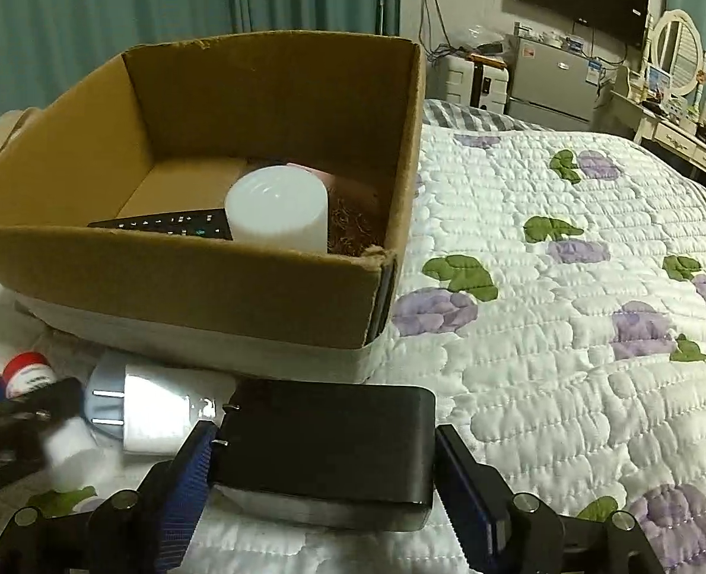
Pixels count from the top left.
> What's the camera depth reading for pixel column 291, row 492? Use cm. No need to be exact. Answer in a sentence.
I'd estimate 8 centimeters.
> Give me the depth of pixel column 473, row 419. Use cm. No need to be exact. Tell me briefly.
Depth: 14 centimeters.
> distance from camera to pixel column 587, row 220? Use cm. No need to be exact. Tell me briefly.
23 centimeters or so.
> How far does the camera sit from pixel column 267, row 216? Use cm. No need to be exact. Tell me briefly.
Maybe 10 centimeters.
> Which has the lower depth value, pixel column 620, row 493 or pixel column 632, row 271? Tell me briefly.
Pixel column 620, row 493, I think.
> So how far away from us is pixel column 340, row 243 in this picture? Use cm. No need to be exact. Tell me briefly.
Estimated at 20 centimeters.
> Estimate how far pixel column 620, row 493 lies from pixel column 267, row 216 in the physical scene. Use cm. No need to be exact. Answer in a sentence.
They're about 15 centimeters apart.
